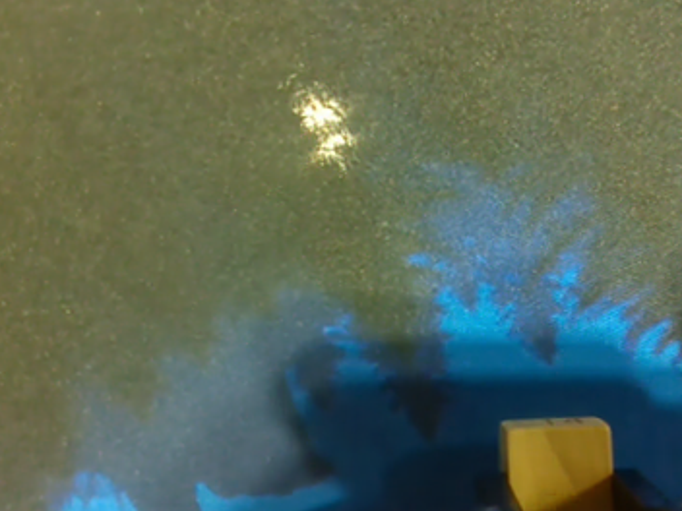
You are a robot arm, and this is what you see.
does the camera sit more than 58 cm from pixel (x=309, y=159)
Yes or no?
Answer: no
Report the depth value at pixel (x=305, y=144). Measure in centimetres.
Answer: approximately 23.7 cm
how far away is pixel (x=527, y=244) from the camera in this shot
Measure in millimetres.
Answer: approximately 240 mm
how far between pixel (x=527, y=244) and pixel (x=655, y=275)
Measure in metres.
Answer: approximately 0.038 m
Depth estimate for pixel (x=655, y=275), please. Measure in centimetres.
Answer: approximately 24.1 cm
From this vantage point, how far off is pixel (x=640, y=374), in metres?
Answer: approximately 0.241 m
